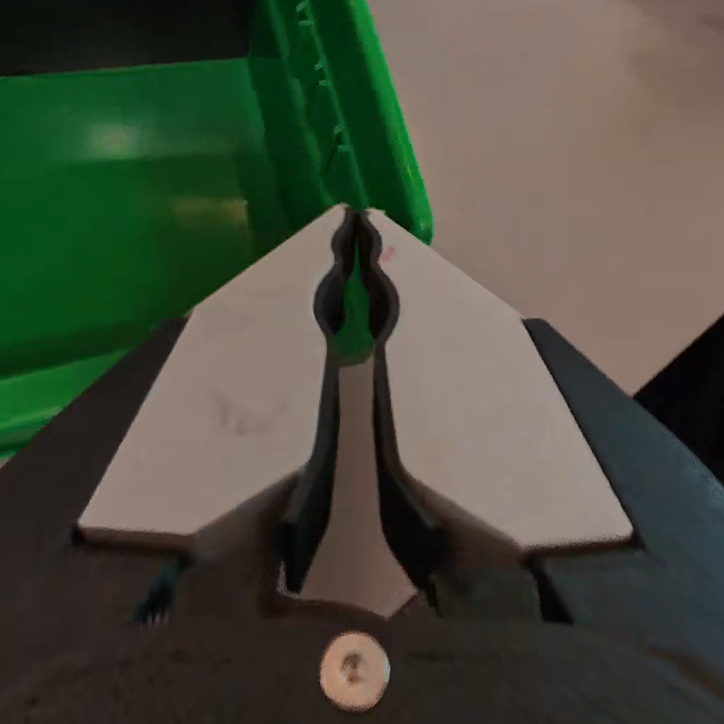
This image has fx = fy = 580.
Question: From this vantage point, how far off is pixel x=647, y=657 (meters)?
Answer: 0.060 meters

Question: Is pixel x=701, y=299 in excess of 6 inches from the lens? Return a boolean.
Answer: true

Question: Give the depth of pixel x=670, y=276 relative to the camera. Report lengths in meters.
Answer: 0.264 meters

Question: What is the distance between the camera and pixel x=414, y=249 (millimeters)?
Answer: 111 millimeters

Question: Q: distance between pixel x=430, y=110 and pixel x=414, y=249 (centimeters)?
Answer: 17.9 centimeters

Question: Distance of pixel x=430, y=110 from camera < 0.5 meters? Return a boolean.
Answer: true

